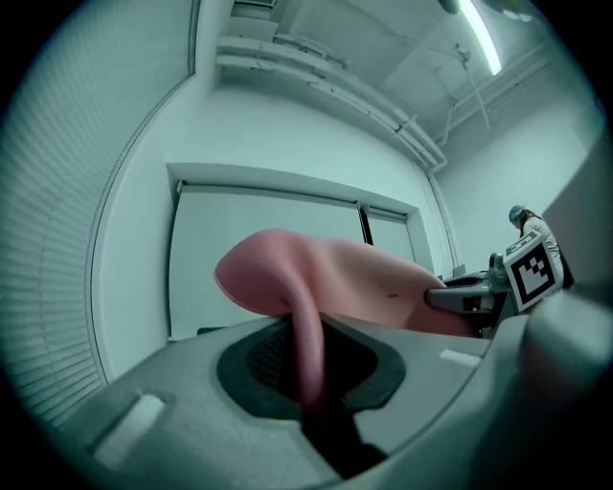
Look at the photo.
closer one (point 416,149, point 298,165): Point 298,165
closer one (point 334,144, point 176,277): Point 176,277
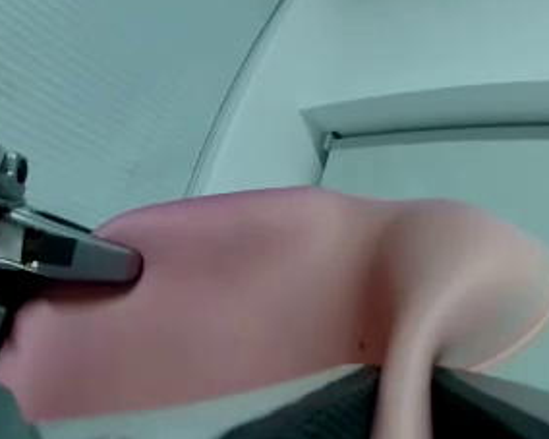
closer one (point 370,151, point 484,167): Point 484,167
closer one (point 410,8, point 526,31): Point 526,31
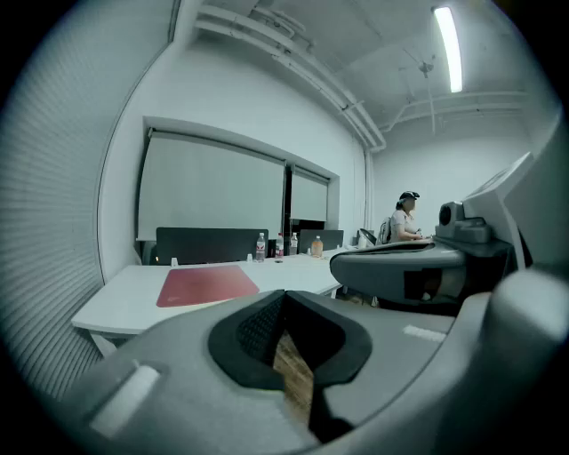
closer one (the red sheet located at 205,286, point 380,211): The red sheet located at 205,286
closer one (point 192,182, point 267,288): Point 267,288
